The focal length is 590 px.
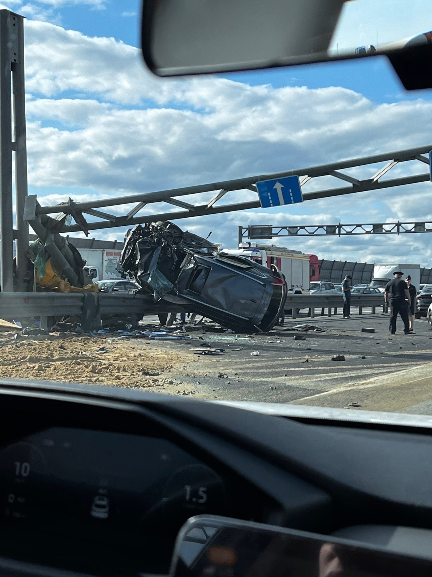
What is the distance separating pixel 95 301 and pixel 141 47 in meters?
13.4

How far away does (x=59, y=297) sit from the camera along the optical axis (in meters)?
13.5

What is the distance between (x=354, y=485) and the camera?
5.45 feet

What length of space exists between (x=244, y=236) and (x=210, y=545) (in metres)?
50.5

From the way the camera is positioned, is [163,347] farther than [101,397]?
Yes

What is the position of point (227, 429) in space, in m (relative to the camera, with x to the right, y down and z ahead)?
(0.03, 0.39, 1.63)

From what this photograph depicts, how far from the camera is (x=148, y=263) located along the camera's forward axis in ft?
53.9

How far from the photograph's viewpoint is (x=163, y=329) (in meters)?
16.4

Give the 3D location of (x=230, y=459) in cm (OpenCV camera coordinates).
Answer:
(4, 45, 157)

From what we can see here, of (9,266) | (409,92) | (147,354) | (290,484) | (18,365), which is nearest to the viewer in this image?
(409,92)

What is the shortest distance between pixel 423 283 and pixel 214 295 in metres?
69.3

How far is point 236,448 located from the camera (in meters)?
1.59

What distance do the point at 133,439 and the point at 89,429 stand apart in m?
0.18

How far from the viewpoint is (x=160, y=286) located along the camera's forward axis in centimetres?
1608

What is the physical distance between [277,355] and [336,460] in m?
9.22

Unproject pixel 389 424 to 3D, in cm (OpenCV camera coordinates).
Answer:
(66, 52, 226)

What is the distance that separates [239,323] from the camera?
1510cm

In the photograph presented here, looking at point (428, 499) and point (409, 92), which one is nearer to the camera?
point (409, 92)

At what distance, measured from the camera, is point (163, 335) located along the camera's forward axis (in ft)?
47.6

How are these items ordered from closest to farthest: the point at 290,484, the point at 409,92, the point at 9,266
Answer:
the point at 409,92 < the point at 290,484 < the point at 9,266

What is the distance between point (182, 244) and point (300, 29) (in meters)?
15.2

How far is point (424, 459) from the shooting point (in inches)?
73.7

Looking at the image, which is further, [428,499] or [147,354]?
[147,354]
